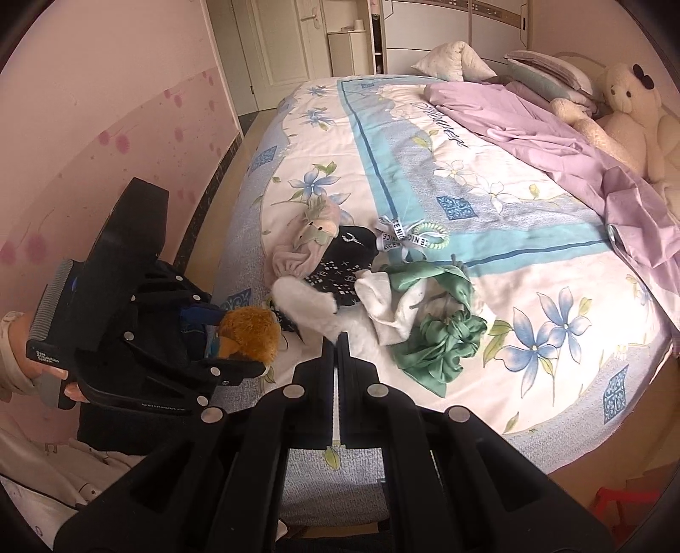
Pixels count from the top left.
(1) Checking: how far is pixel (172, 236) from pixel (414, 317)? In centimeters, please. No need to be exact. Digits only.
Solution: 105
(2) Is pixel (462, 314) more in the foreground than pixel (414, 317)?
Solution: yes
(3) How far from the camera would you say pixel (495, 171) is? In centimeters, please. No need to be exact. Digits only.
Solution: 54
(4) Depth to pixel (172, 236), please. In centimeters, please. No need to be exact. Digits only.
Solution: 96
(5) how far away is pixel (122, 275) from the camera in this shot
In centimeters, please. No need to be exact. Digits only.
Solution: 8
(6) Please report the distance between the lens and pixel (500, 316). In centimeters, please. No need to be exact. Digits only.
Solution: 30
(7) If you stretched a string from pixel (495, 171) straight to pixel (462, 314), how long would it be? In centimeters, please. No need to be exact. Digits only.
Solution: 50
